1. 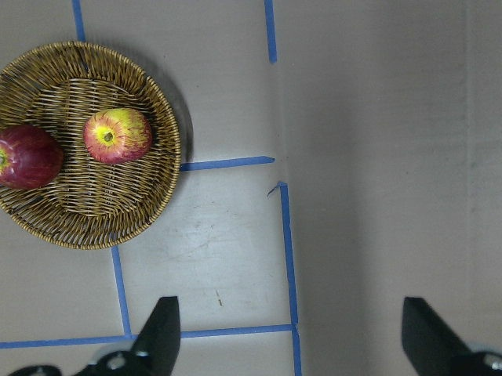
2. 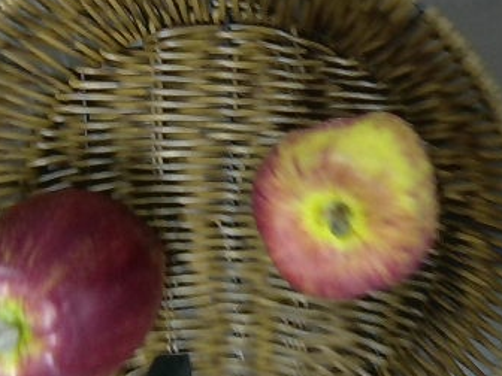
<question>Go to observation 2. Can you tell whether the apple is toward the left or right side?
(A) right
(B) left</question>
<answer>A</answer>
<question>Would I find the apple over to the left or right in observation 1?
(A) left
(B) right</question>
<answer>A</answer>
